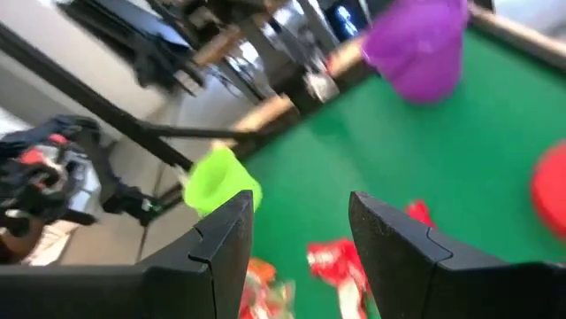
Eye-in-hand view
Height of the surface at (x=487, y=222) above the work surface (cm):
0.0
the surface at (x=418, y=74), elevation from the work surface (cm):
9.2
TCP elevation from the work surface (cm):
33.8
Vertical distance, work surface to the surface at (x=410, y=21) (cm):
10.2
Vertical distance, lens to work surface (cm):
42.1
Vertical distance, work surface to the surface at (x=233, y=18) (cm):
32.4
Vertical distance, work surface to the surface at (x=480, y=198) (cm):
0.0
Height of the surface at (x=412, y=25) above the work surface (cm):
9.3
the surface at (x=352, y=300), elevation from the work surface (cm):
1.9
